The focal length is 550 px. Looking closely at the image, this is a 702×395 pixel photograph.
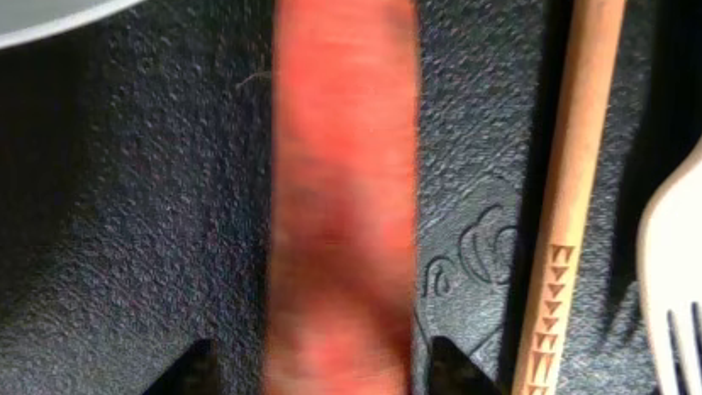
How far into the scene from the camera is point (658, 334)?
11.3 cm

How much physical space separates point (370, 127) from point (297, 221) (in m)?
0.019

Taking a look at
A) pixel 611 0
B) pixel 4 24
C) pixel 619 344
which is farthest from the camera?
pixel 619 344

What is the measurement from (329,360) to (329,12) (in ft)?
0.174

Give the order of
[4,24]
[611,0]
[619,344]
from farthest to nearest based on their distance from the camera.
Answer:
[619,344] > [611,0] > [4,24]

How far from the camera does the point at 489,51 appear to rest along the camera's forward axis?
100 millimetres

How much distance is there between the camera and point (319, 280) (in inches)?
3.40

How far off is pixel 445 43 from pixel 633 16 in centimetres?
3.4

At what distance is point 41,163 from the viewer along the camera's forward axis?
95mm

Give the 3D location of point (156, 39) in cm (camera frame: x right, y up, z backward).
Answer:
(-3.3, 2.7, -9.1)

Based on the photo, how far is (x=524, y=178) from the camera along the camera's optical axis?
107 millimetres

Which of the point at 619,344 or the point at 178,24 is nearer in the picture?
the point at 178,24

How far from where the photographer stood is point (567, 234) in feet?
0.341

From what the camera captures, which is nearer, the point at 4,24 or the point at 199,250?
the point at 4,24

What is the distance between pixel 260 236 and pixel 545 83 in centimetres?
6.0

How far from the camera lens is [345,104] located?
0.271 feet

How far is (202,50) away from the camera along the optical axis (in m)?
0.093

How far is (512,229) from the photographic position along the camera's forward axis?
11.0 cm

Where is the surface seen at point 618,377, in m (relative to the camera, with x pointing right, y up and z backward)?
(0.056, -0.038, -0.120)

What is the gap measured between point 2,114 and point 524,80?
0.093 m

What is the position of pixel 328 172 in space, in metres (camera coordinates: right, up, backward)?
(-0.004, 0.004, -0.084)
